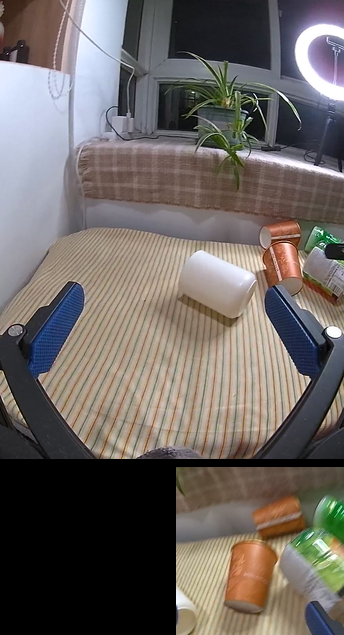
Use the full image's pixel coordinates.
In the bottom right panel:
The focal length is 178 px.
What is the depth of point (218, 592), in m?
0.289
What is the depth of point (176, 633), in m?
0.224
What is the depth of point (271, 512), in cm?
30.8
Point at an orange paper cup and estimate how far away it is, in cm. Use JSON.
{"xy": [249, 576], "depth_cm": 22.1}
